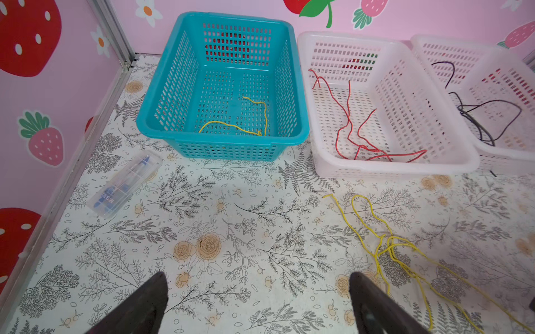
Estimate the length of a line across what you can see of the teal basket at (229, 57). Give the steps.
Real size ≈ 26.2 cm
Opposite edges: (151, 82), (303, 91)
Size in the image = sqrt((303 - 151)^2 + (91 - 82)^2) = 152 px
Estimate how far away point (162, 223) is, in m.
0.314
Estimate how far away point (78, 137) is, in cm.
41.0
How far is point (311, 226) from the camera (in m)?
0.332
